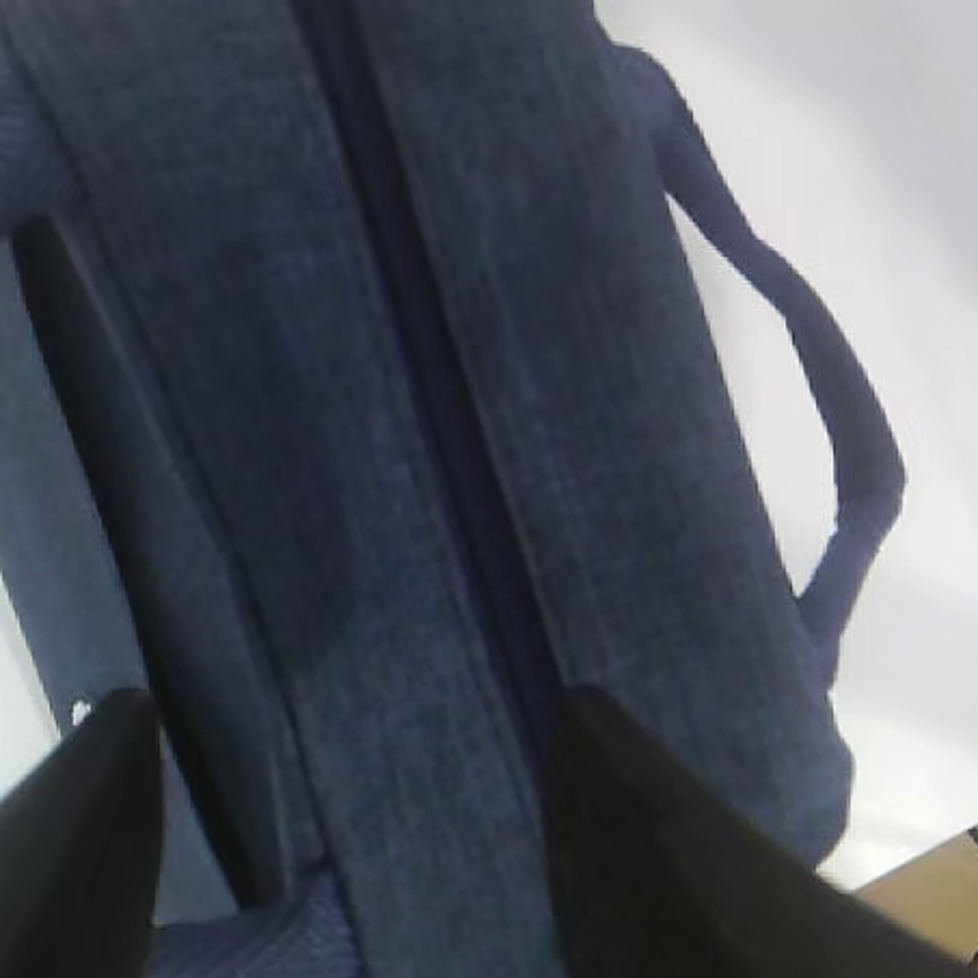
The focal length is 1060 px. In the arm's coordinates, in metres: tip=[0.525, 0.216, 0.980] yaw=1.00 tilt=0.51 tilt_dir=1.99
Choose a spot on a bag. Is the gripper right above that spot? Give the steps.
Bag: at (333, 324)
Spot straight below the gripper: (311, 760)
Gap right in the image: about 0.003 m
Gap up in the image: about 0.058 m
Image right, in the arm's axes = (cos(yaw), sin(yaw)) = (cos(1.00), sin(1.00)) = (0.540, 0.841)
Image up, in the arm's axes = (-sin(yaw), cos(yaw)) = (-0.841, 0.540)
Move = gap right * image right + gap up * image up = 0.003 * (0.540, 0.841) + 0.058 * (-0.841, 0.540) = (-0.047, 0.034) m
Target = tip + move = (0.525, 0.216) + (-0.047, 0.034) = (0.478, 0.250) m
Distance to move = sqrt((-0.047)^2 + 0.034^2) = 0.058 m
Lined up (within 0.02 m)? 0.058 >= 0.02, so no
